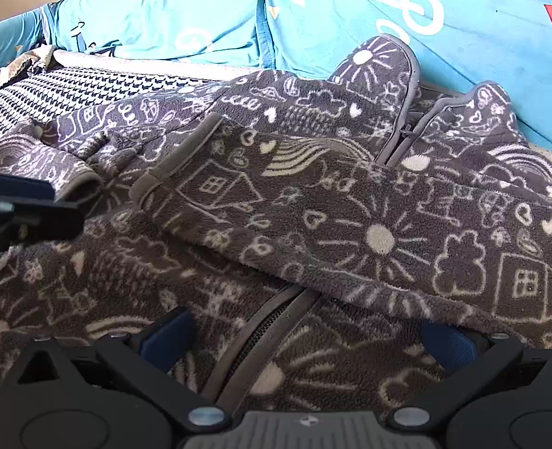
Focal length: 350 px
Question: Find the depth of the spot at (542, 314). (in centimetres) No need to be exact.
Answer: 12 centimeters

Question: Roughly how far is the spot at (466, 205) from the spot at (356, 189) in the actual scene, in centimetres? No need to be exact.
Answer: 6 centimeters

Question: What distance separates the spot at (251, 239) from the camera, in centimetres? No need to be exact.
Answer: 16 centimeters

